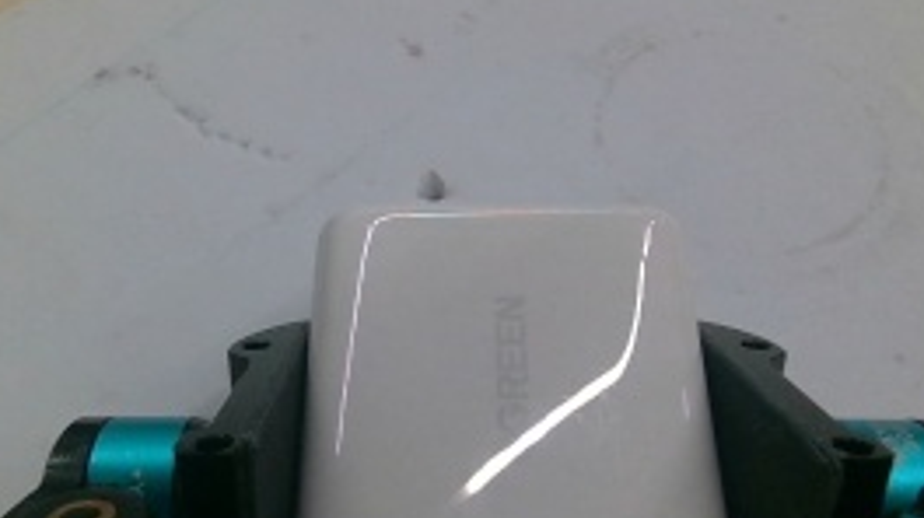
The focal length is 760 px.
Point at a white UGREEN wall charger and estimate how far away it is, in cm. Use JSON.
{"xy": [509, 470], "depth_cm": 7.5}
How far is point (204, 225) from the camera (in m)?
0.131
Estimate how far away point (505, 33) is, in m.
0.146
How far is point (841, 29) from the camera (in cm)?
14.3
